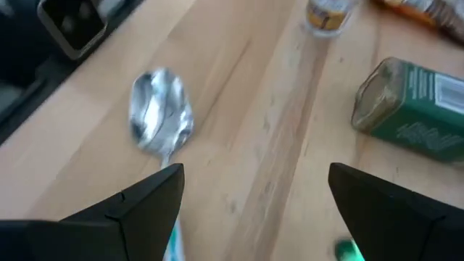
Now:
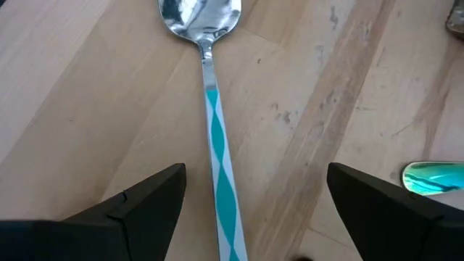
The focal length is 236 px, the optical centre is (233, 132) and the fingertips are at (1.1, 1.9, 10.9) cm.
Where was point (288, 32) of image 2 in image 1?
[232, 138]
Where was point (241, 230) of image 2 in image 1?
out of view
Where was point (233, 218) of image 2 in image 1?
out of view
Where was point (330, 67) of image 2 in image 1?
[265, 162]
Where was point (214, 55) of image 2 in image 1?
[173, 160]
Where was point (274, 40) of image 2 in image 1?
[221, 145]
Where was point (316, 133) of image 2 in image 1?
[259, 217]
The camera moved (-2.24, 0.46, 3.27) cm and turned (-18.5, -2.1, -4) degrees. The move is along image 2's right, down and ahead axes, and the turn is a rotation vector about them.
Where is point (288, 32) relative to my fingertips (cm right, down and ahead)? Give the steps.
Same point in image 1: (232, 138)
Lens distortion: small
Without the rotation = (232, 138) rotated by (18.5, 2.1, 4) degrees = (243, 60)
Disparity in x = 243 − 288 = -45 px
Pixels from centre = 243 − 233 = 10 px
Depth = (focal length × move right − pixels from centre × move ahead) / disparity = (236 × (-2.24) − 10 × 3.27) / (-45) = (-528.64 − 32.7) / (-45) = -561.34 / (-45) = 12.5 cm
Right of the camera = (x − centre x) × depth / focal length = (288 − 233) × 12.5 / 236 = 2.9 cm
Down from the camera = (y − centre y) × depth / focal length = (32 − 132) × 12.5 / 236 = -5.3 cm
Offset = (right, down, depth) − fingertips = (2.9, -5.3, 12.5) − (1.1, 1.9, 10.9) = (1.8, -7.2, 1.6) cm
Would closing now pinch that exact spot? no
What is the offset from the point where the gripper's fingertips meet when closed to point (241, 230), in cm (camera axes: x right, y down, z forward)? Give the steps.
Same point in image 1: out of view, so can't triangulate
Estimated depth ≈ 9.7 cm
Right of the camera = (x − centre x) × depth / focal length = (241 − 233) × 9.7 / 236 = 0.3 cm
Down from the camera = (y − centre y) × depth / focal length = (230 − 132) × 9.7 / 236 = 4.0 cm
Offset = (right, down, depth) − fingertips = (0.3, 4.0, 9.7) − (1.1, 1.9, 10.9) = (-0.8, 2.1, -1.2) cm
Would closing now pinch that exact spot? maybe
